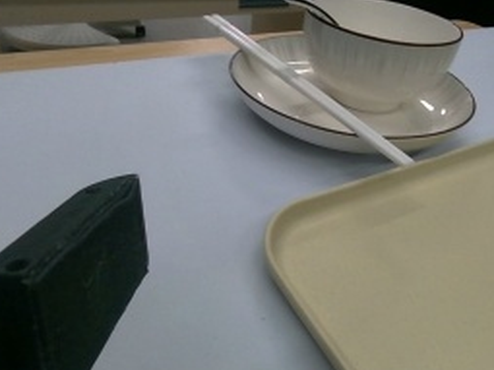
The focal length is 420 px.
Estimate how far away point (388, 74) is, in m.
0.270
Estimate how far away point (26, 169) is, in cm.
23.0
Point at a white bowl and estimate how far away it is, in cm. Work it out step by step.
Pixel: (380, 55)
Opposite edges: (309, 42), (448, 70)
Size in pixels = √((448 − 309)² + (70 − 42)²) = 142 px
Actual size ≈ 9.6 cm
Distance = focal length × actual size ÷ size in pixels = 420 × 9.6 ÷ 142 = 28.4 cm
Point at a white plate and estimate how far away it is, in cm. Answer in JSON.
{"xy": [429, 117], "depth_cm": 31.7}
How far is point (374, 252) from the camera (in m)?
0.205
